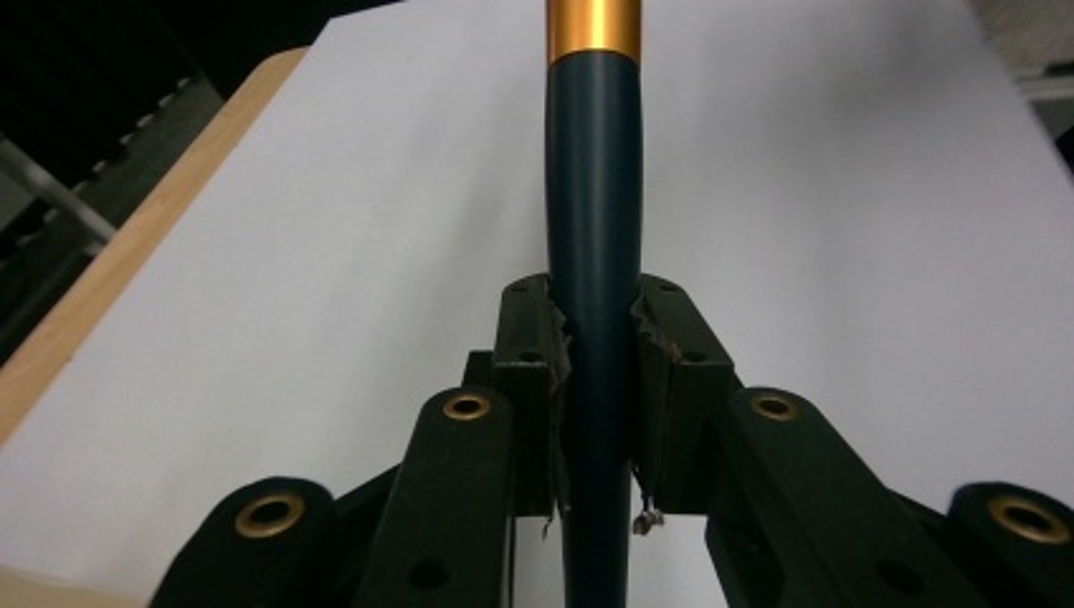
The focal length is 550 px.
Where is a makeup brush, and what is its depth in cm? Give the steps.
Location: (596, 191)
Opposite edges: (555, 304), (631, 304)
Size in pixels = 631 - 555 = 76 px
Actual size ~ 1.3 cm
Depth = focal length * actual size / size in pixels = 550 * 1.3 / 76 = 9.4 cm
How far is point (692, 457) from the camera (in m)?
0.079
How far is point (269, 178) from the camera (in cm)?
39.0
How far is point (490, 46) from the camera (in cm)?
42.4
